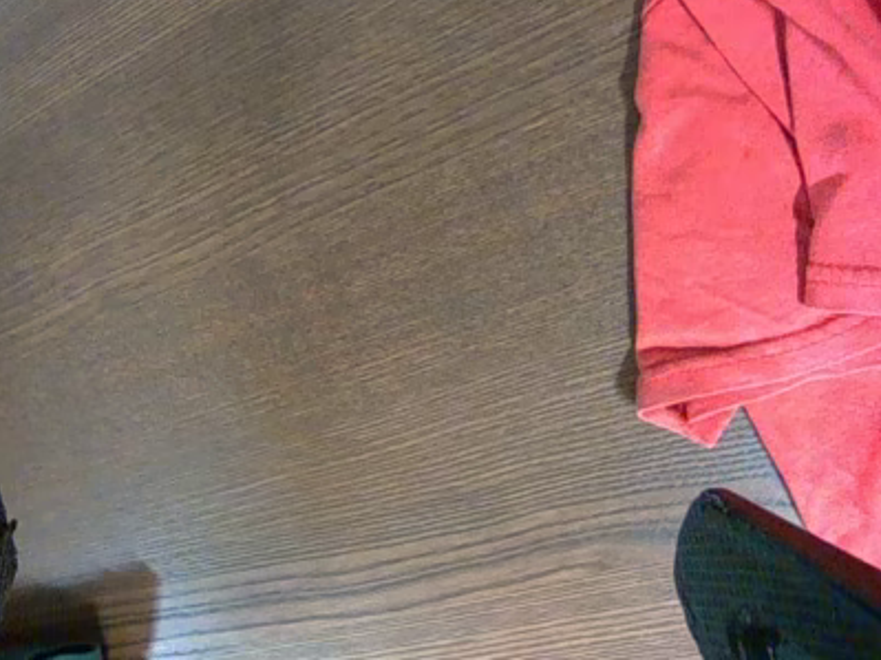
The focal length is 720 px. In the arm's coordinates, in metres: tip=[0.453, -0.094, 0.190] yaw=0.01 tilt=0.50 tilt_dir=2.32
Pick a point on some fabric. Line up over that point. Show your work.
Fabric: at (844, 197)
Spot straight below the gripper: (523, 321)
Offset right in the image ≈ 0.102 m
Offset up in the image ≈ 0.048 m
Image right, in the arm's axes = (cos(yaw), sin(yaw)) = (cos(0.01), sin(0.01)) = (1.000, 0.010)
Image up, in the arm's axes = (-sin(yaw), cos(yaw)) = (-0.010, 1.000)
Move = offset right × image right + offset up × image up = 0.102 × (1.000, 0.010) + 0.048 × (-0.010, 1.000) = (0.102, 0.049) m
New position = tip + move = (0.453, -0.094) + (0.102, 0.049) = (0.555, -0.045) m
Distance to move = √(0.102² + 0.049²) = 0.113 m
Already lined up (within 0.02 m)? 0.113 ≥ 0.02, so no
